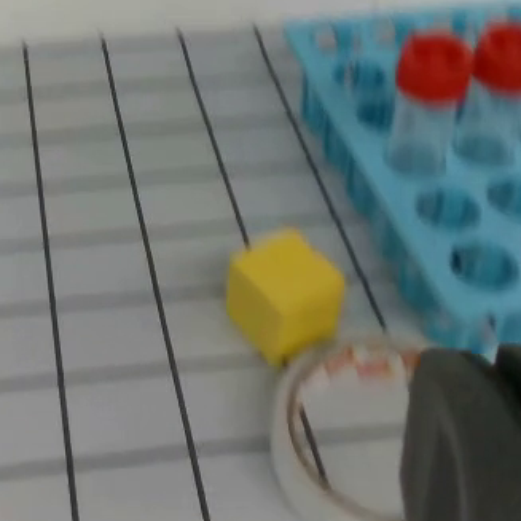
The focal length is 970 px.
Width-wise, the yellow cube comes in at 52mm.
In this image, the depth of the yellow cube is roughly 415mm.
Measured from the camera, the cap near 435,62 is 417mm away.
